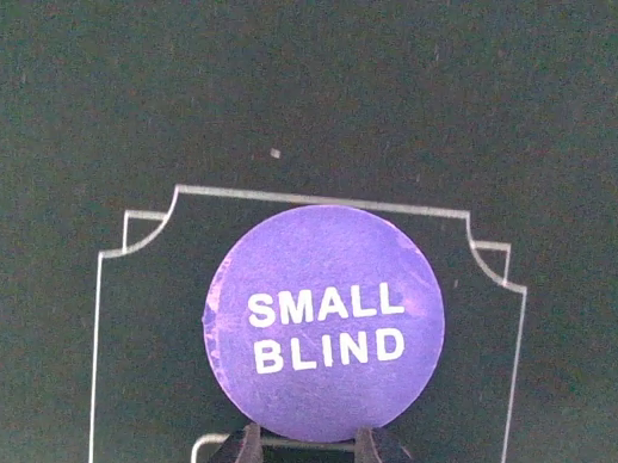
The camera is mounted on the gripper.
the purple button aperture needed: 2 inches
